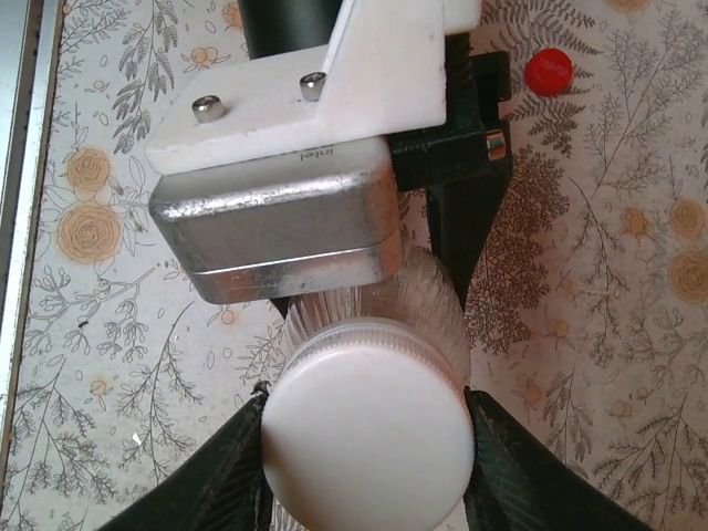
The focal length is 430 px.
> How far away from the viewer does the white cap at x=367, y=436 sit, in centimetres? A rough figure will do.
Looks like 7 centimetres.
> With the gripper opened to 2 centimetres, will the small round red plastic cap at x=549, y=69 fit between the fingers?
no
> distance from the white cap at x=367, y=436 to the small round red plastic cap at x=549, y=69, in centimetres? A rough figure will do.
Around 30 centimetres, point to point.
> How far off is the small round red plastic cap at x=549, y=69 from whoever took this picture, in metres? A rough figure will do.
I'd estimate 0.29 metres.
